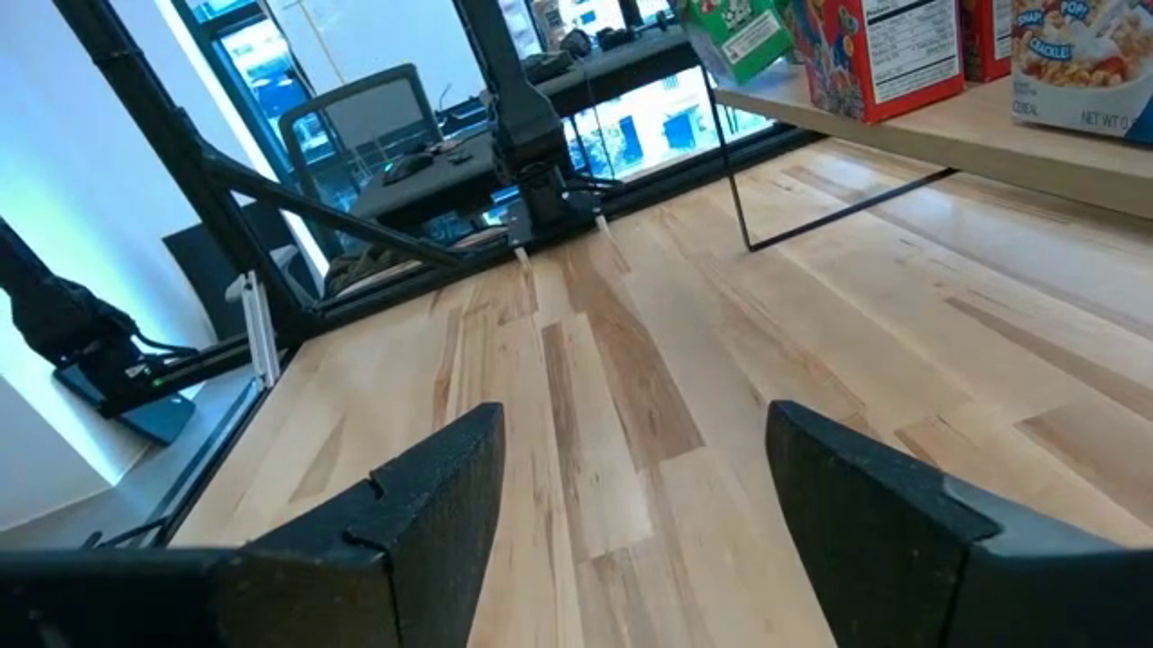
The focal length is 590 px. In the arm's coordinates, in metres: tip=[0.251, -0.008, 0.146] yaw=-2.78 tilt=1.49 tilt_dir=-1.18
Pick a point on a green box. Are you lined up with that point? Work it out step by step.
Green box: pixel (739, 35)
Spot straight below the gripper: below the image
Gap right in the image ≈ 0.106 m
Gap up in the image ≈ 0.333 m
Image right, in the arm's axes = (cos(yaw), sin(yaw)) = (cos(-2.78), sin(-2.78)) = (-0.935, -0.354)
Image up, in the arm's axes = (-sin(yaw), cos(yaw)) = (0.354, -0.935)
Move = gap right · image right + gap up · image up = 0.106 · (-0.935, -0.354) + 0.333 · (0.354, -0.935) = (0.019, -0.349) m
Goal = tip + move = (0.251, -0.008) + (0.019, -0.349) = (0.270, -0.357) m
Distance to move = √(0.019² + (-0.349)²) = 0.350 m
Lined up (within 0.02 m)? 0.350 ≥ 0.02, so no
